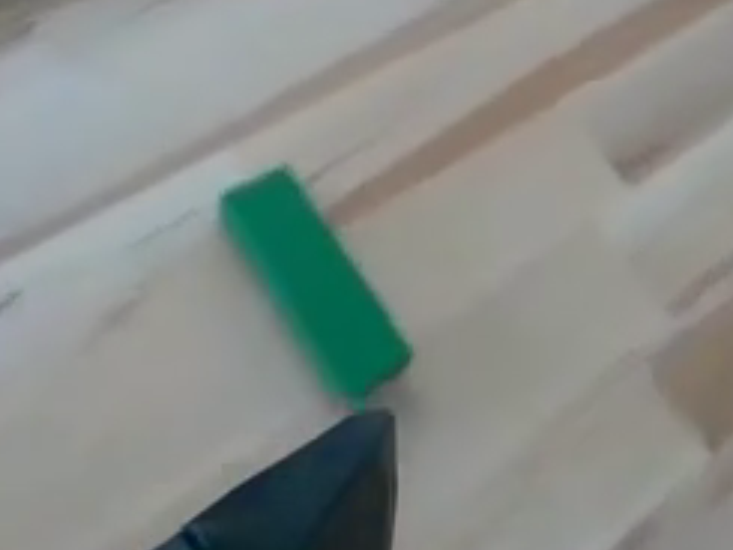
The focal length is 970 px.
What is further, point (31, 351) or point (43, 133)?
point (43, 133)

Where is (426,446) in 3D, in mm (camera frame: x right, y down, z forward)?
(19, 53, 301)

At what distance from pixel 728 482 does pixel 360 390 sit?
0.424 feet

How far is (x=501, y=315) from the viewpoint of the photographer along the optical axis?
32.4cm

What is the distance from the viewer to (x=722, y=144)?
36.9cm

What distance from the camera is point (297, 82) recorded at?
1.138 feet

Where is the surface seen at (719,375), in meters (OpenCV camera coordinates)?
(0.124, 0.035, 0.327)

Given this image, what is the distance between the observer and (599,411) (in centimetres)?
31.5

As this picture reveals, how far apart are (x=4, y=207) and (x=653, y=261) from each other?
0.702 ft

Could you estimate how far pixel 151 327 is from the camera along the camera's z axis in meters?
0.304

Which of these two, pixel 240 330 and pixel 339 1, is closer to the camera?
pixel 240 330

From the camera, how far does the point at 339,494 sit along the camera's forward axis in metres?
0.082

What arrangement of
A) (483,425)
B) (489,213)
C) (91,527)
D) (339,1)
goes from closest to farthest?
(91,527) → (483,425) → (489,213) → (339,1)

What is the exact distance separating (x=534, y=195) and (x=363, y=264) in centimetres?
6.9

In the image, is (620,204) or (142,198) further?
(620,204)

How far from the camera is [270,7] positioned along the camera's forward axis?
14.08 inches

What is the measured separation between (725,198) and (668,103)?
45mm

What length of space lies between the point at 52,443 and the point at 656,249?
20.9 cm

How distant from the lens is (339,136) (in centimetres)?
34.1

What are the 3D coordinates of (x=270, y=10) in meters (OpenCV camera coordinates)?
(-0.033, -0.094, 0.357)

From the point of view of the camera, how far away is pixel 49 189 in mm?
316

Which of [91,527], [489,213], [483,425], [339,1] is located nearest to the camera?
[91,527]

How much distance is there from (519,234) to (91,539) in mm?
166
